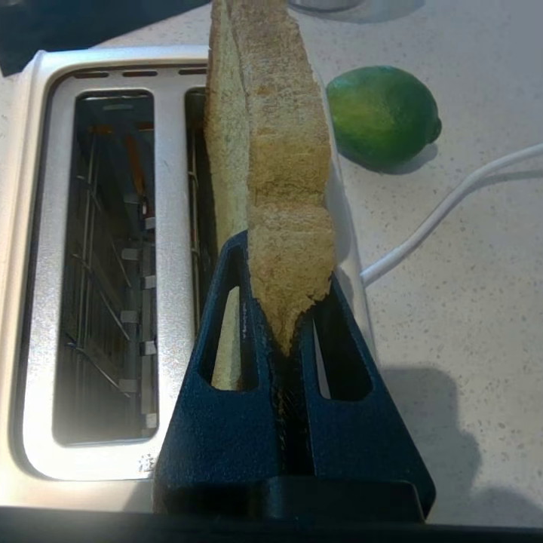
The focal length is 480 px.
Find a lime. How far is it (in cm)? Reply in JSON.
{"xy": [387, 123], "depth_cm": 32.8}
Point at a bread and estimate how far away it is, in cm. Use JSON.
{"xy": [266, 125], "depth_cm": 9.6}
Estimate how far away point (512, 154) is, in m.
0.38
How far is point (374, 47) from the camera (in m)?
0.41
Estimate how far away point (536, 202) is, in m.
0.37
